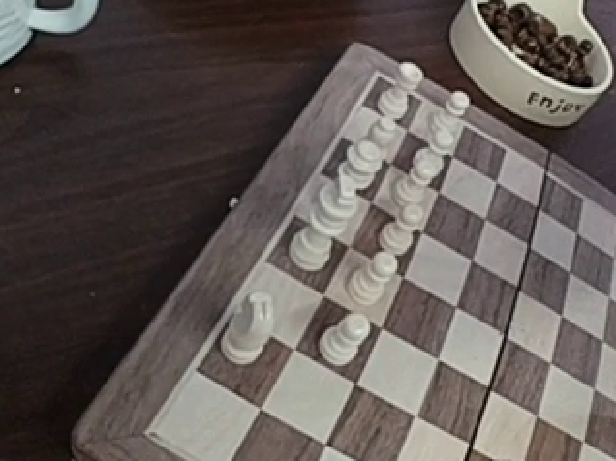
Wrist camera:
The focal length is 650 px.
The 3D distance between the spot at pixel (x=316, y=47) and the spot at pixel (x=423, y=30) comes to 0.101 meters.
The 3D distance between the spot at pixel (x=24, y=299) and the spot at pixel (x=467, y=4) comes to 0.358 meters.
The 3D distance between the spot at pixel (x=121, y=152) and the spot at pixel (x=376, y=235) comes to 0.137 meters.
